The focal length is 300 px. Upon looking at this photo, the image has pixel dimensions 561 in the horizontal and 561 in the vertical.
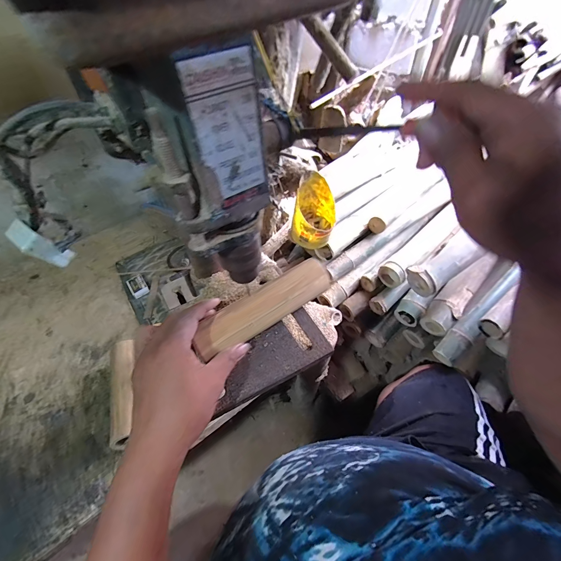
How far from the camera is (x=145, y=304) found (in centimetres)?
69.7

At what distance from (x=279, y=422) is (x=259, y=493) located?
67.2cm

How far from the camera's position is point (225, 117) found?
0.172m

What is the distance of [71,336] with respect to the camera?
642 mm

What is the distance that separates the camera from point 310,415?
1.012 m

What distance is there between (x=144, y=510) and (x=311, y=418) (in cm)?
86.8

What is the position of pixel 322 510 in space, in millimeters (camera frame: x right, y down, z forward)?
(42, 231, 298)

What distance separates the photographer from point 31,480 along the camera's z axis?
46.9 cm

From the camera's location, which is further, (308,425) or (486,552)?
(308,425)

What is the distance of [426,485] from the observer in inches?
12.03

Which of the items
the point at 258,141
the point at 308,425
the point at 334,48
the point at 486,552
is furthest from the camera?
the point at 308,425

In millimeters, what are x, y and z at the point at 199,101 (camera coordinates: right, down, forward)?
(-43, -95, 158)

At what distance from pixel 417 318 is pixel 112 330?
70.2 cm

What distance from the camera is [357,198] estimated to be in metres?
0.809

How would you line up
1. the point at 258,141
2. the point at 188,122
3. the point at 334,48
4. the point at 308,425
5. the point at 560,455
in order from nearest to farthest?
the point at 188,122 < the point at 258,141 < the point at 560,455 < the point at 334,48 < the point at 308,425

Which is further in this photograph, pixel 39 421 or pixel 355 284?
pixel 355 284

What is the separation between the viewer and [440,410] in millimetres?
536

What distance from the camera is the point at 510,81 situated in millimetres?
1438

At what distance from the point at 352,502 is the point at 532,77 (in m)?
1.803

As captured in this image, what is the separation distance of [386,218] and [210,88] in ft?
2.289

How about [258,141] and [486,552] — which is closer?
[258,141]

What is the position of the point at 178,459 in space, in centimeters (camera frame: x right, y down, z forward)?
(-8.5, 14.8, 24.6)

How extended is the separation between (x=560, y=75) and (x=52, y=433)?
2273 mm
